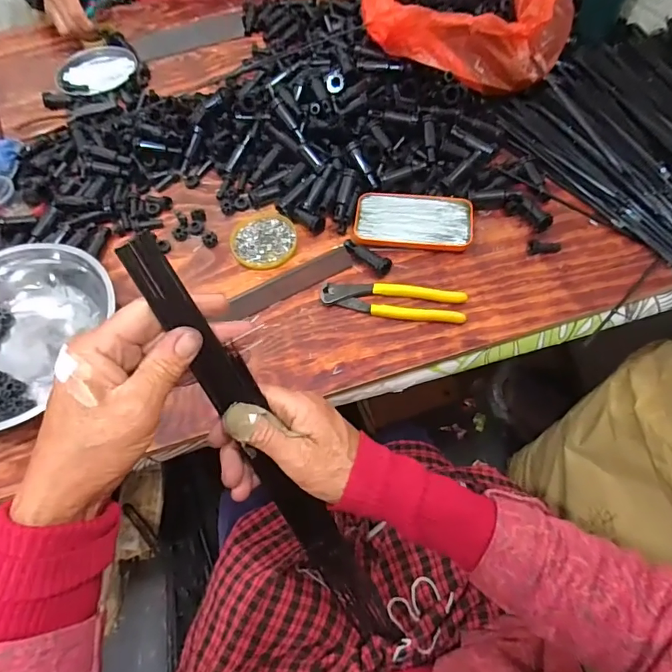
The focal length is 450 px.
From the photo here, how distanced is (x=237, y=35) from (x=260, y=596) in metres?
0.908

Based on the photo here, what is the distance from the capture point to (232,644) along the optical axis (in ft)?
1.645

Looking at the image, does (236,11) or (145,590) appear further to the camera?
(145,590)

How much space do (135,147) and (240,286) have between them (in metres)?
0.283

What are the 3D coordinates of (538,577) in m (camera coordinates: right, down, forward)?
(0.133, 0.159, 0.298)

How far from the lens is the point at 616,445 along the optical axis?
28.26 inches

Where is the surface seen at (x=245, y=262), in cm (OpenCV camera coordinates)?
(-11.5, -9.3, 57.1)

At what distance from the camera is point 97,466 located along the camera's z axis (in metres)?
0.241

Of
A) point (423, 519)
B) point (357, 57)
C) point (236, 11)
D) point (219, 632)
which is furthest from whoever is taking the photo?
point (236, 11)

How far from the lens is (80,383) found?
0.245 m

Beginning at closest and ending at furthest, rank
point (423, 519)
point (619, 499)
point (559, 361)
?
1. point (423, 519)
2. point (619, 499)
3. point (559, 361)

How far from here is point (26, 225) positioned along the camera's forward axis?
0.607 m

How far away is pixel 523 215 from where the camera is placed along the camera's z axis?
570 millimetres

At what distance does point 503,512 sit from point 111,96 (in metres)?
0.814

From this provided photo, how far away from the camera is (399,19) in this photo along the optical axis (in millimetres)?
570

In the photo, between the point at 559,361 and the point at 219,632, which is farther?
the point at 559,361

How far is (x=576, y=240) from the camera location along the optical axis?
56.5 centimetres

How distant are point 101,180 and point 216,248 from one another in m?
0.217

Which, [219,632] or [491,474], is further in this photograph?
[491,474]

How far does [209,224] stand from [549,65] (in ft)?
1.755

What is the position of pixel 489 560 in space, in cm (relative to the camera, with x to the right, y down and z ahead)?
(10.5, 15.4, 30.9)

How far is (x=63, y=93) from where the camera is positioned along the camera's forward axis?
74.9 cm

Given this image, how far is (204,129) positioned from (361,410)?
774 millimetres
